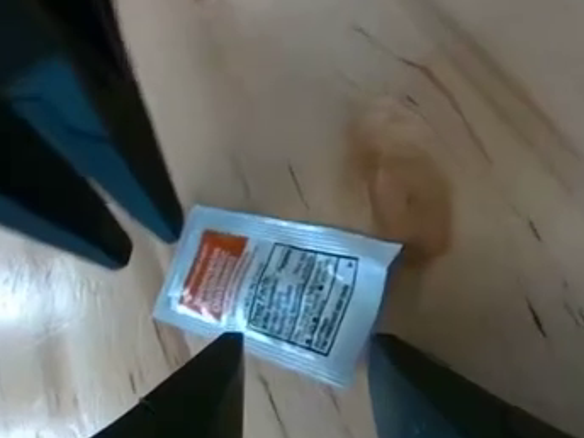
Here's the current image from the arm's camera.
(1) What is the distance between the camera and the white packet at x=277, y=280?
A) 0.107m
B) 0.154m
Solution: A) 0.107m
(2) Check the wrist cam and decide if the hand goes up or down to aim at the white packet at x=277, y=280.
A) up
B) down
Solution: A) up
